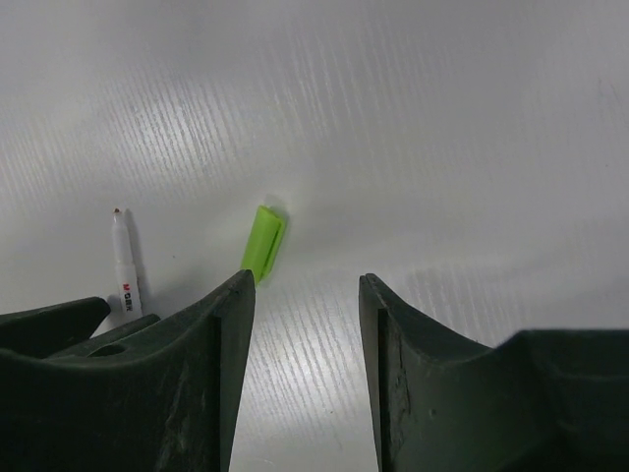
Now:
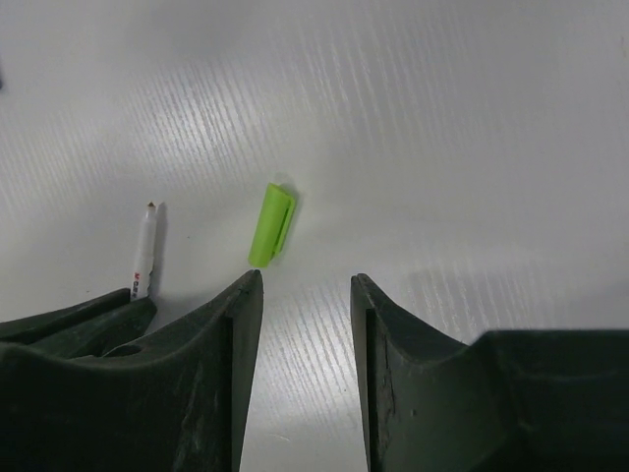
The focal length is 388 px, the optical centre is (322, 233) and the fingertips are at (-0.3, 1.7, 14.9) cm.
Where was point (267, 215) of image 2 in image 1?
[257, 237]
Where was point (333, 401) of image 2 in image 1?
[319, 422]
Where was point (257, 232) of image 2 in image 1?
[248, 252]
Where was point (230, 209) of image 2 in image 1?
[219, 229]
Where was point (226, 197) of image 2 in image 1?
[215, 217]
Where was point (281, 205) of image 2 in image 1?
[271, 228]
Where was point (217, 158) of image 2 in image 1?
[206, 179]
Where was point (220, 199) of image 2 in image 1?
[209, 218]
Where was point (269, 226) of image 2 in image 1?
[259, 247]
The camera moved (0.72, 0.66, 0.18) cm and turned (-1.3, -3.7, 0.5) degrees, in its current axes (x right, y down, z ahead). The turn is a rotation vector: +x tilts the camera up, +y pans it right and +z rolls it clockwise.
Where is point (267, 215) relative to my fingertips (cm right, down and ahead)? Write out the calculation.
In image 1: (257, 237)
Lens distortion: small
With the camera's turn undone = (257, 237) rotated by (1.3, 3.7, -0.5) degrees = (283, 229)
Parallax in x = 283 - 267 = 16 px
Pixels from centre = 283 - 322 = -39 px
Depth = (focal length * move right - pixels from centre * move ahead) / parallax = (388 * 0.72 - (-39) * 0.18) / 16 = (279.36 - (-7.02)) / 16 = 286.38 / 16 = 17.9 cm
Right of the camera = (x - centre x) * depth / focal length = (267 - 322) * 17.9 / 388 = -2.5 cm
Down from the camera = (y - centre y) * depth / focal length = (215 - 233) * 17.9 / 388 = -0.8 cm
From the fingertips = (right, down, depth) - fingertips = (-2.5, -0.8, 17.9) - (-0.3, 1.7, 14.9) = (-2.2, -2.5, 3.0) cm
Between the fingers? no
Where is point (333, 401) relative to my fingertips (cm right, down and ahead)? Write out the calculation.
In image 1: (319, 422)
Lens distortion: small
With the camera's turn undone = (319, 422) rotated by (1.3, 3.7, -0.5) degrees = (346, 411)
Parallax in x = 346 - 333 = 13 px
Pixels from centre = 346 - 322 = 24 px
Depth = (focal length * move right - pixels from centre * move ahead) / parallax = (388 * 0.72 - 24 * 0.18) / 13 = (279.36 - 4.32) / 13 = 275.04 / 13 = 21.2 cm
Right of the camera = (x - centre x) * depth / focal length = (333 - 322) * 21.2 / 388 = 0.6 cm
Down from the camera = (y - centre y) * depth / focal length = (401 - 233) * 21.2 / 388 = 9.2 cm
From the fingertips = (right, down, depth) - fingertips = (0.6, 9.2, 21.2) - (-0.3, 1.7, 14.9) = (0.9, 7.5, 6.3) cm
Between the fingers? no
